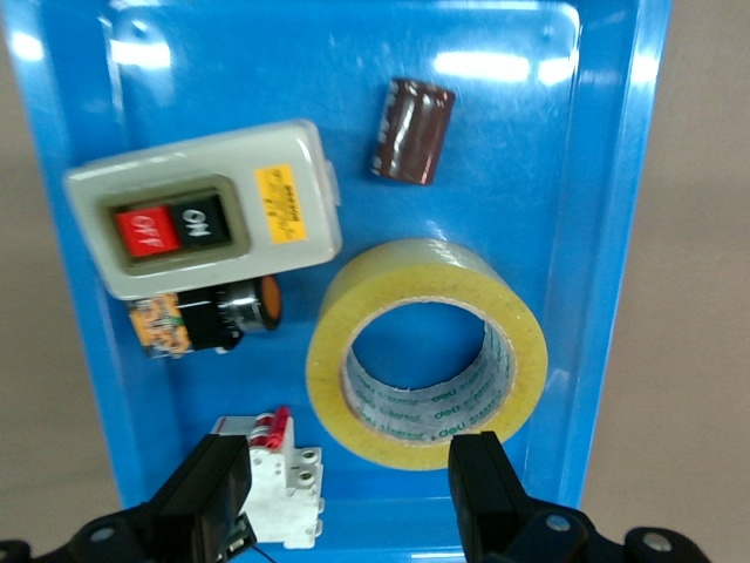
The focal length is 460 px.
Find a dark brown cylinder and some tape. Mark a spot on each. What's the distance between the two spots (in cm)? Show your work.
Dark brown cylinder: pixel (414, 128), depth ≈ 19.8 cm
Tape: pixel (411, 272), depth ≈ 19.5 cm
Gap across the image ≈ 6.3 cm
Depth gap = 19.8 − 19.5 = 0.3 cm
Distance = √(gap across the image² + depth gap²) = √(6.3² + 0.3²) = 6.3 cm
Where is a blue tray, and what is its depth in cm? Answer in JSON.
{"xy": [177, 69], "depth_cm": 20.7}
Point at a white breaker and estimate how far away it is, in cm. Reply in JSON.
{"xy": [281, 493], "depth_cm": 24.7}
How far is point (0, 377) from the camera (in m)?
0.256
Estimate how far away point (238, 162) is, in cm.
17.3
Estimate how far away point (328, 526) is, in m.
0.280
